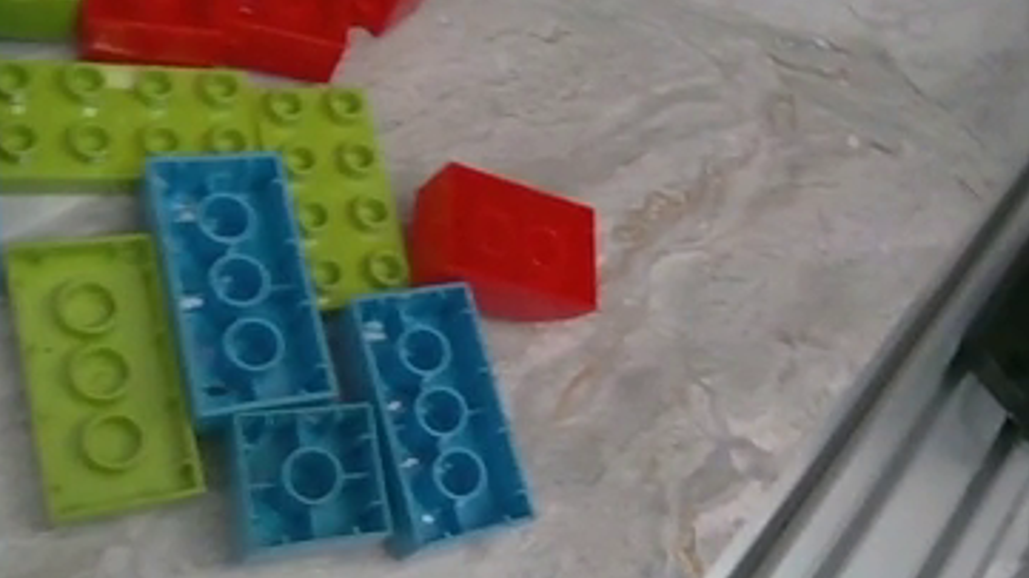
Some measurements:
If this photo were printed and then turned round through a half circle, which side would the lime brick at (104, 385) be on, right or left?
right
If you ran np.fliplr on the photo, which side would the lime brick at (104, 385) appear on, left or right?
right
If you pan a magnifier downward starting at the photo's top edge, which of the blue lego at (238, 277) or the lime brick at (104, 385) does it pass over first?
the blue lego
